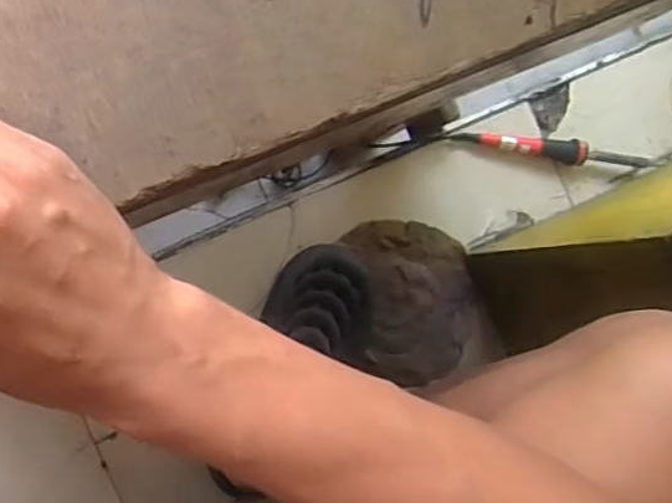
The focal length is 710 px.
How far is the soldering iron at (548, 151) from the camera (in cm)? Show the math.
Edge pixels: (443, 140), (647, 158)
Physical size parallel to the image plane: about 23.5 cm
Size in the image = sqrt((647 - 443)^2 + (158 - 140)^2) = 205 px
Distance = focal length * physical size / size in the image = 710 * 23.5 / 205 = 81.4 cm
